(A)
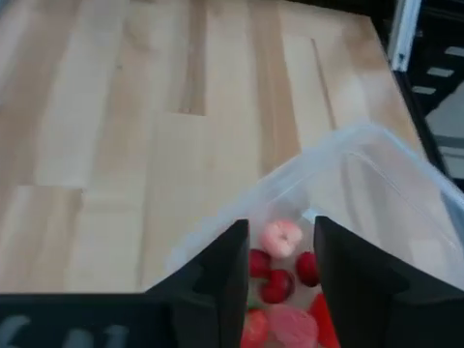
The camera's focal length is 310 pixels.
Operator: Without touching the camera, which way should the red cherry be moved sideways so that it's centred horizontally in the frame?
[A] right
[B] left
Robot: [B] left
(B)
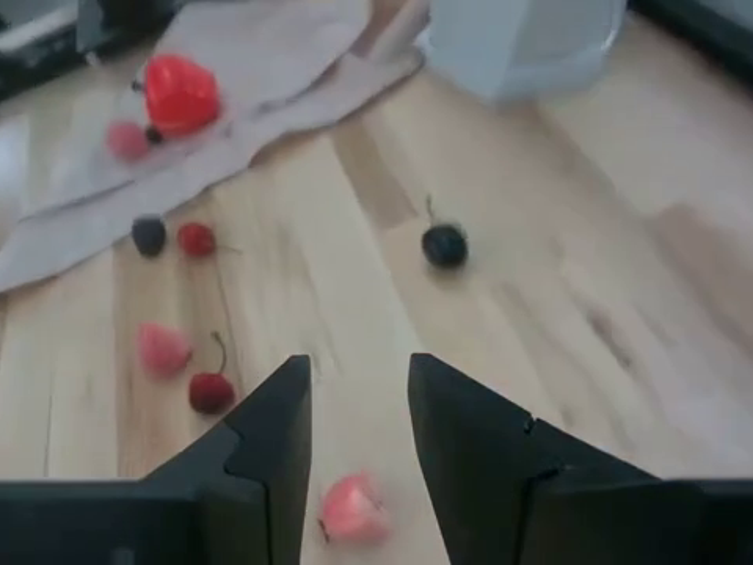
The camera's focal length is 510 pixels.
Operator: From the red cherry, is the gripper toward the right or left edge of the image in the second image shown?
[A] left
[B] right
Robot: [B] right
